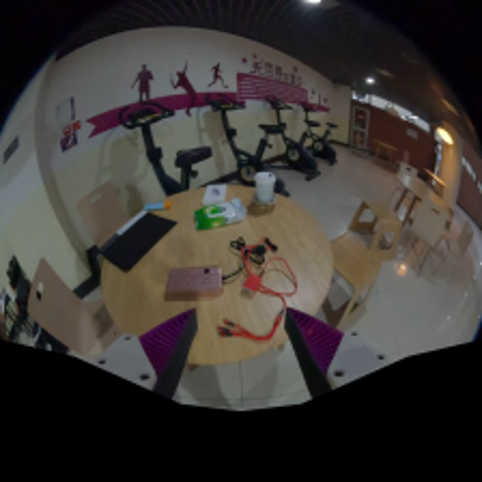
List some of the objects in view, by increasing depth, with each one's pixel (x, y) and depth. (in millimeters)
- red charging cable: [229, 330]; 425 mm
- black cable: [259, 257]; 604 mm
- black folder: [123, 250]; 643 mm
- green wet wipes pack: [216, 216]; 741 mm
- white cup: [263, 181]; 755 mm
- white small box: [214, 194]; 907 mm
- wooden chair: [353, 261]; 1022 mm
- wooden chair: [102, 214]; 1184 mm
- black exercise bike: [149, 112]; 1274 mm
- wooden chair: [386, 222]; 1317 mm
- black exercise bike: [248, 164]; 2216 mm
- black exercise bike: [298, 158]; 3171 mm
- black exercise bike: [319, 147]; 3867 mm

